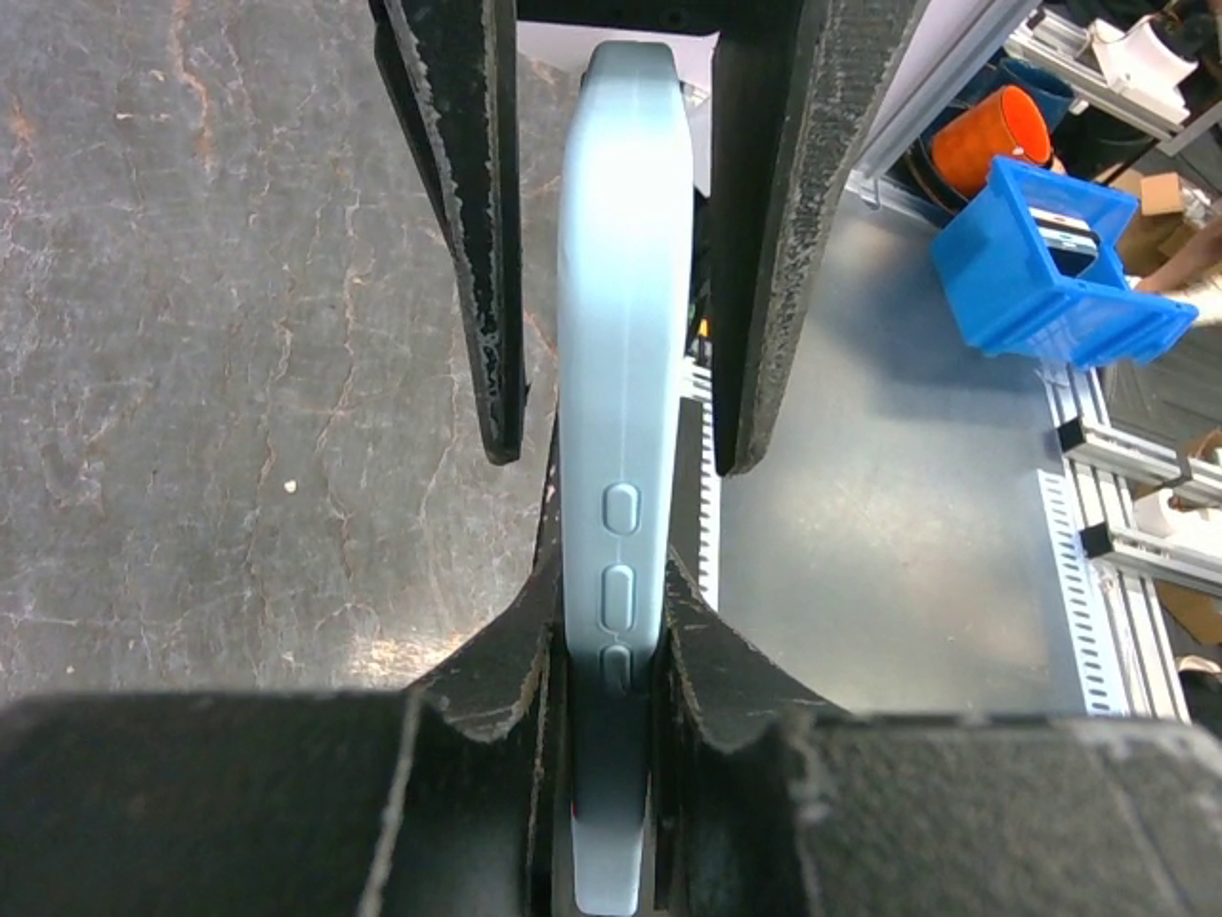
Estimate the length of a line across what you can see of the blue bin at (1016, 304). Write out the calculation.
Actual span ≈ 18.2 cm
Opposite edges: (1042, 357), (1091, 184)
Span in pixels = sqrt((1091 - 1042)^2 + (357 - 184)^2) = 180 px
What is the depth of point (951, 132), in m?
0.783
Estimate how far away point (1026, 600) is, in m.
0.625
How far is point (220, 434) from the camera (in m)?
0.431
